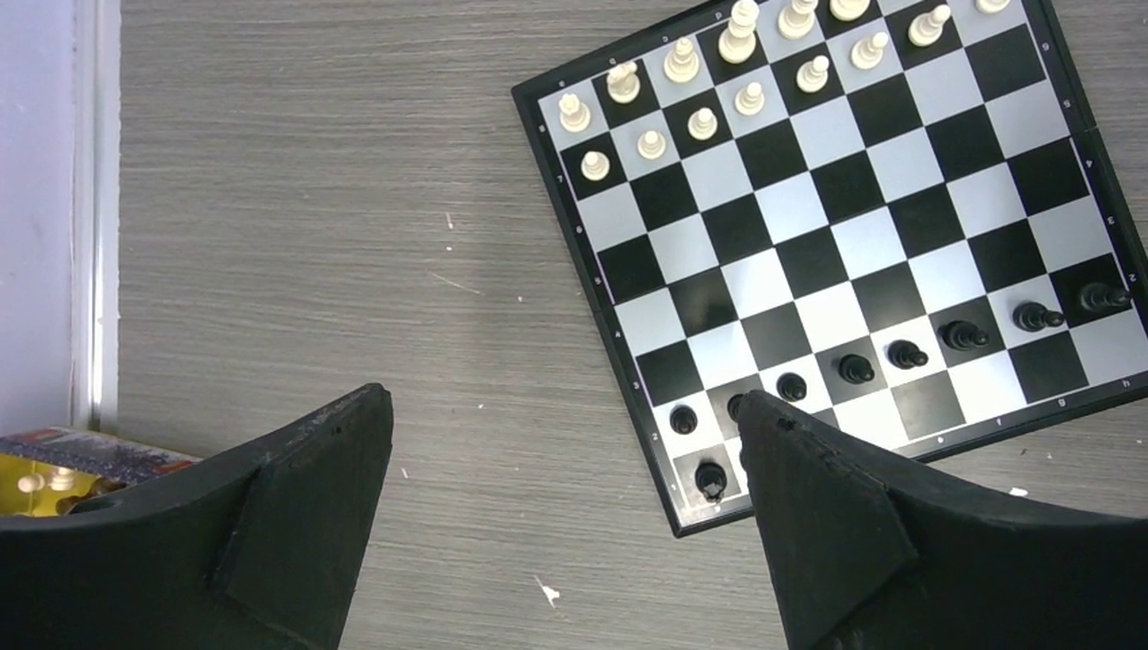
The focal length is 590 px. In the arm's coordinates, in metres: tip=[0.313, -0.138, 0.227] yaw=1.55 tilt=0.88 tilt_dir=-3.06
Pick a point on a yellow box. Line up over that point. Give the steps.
Yellow box: pixel (45, 471)
Where the gripper would land: (609, 358)
Gap right in the picture: about -0.380 m
Gap up in the picture: about -0.080 m
Picture right, in the arm's axes = (cos(yaw), sin(yaw)) = (cos(1.55), sin(1.55)) = (0.021, 1.000)
Picture up, in the arm's axes = (-sin(yaw), cos(yaw)) = (-1.000, 0.021)
Move = gap right * picture right + gap up * picture up = -0.380 * (0.021, 1.000) + (-0.080) * (-1.000, 0.021) = (0.072, -0.382) m
Target = tip + move = (0.313, -0.138) + (0.072, -0.382) = (0.385, -0.520) m
Length of the move = sqrt(0.072^2 + (-0.382)^2) = 0.389 m
Lined up already (within 0.02 m)? 0.389 >= 0.02, so no
